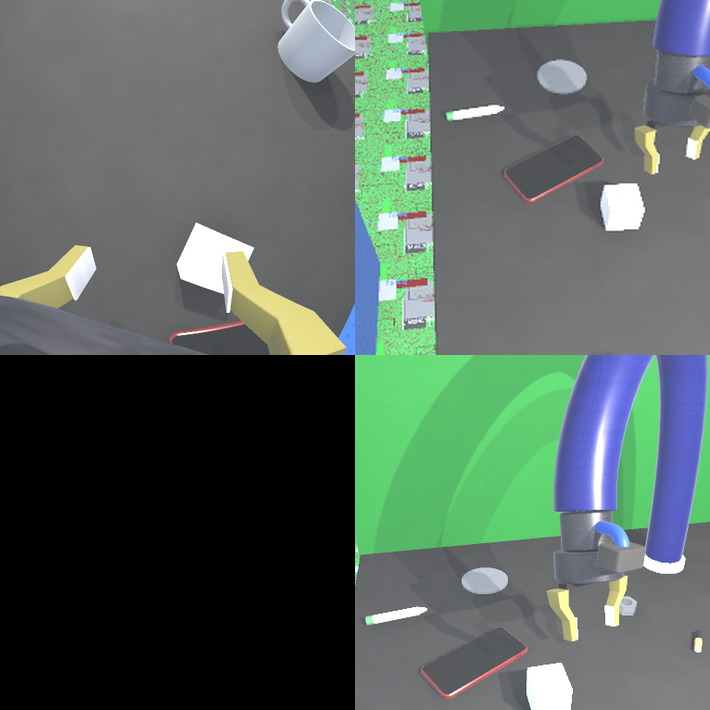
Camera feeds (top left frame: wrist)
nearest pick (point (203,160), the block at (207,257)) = block at (207,257)
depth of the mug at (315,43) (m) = 0.178
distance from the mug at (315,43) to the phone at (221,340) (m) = 0.348
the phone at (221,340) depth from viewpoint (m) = 0.184
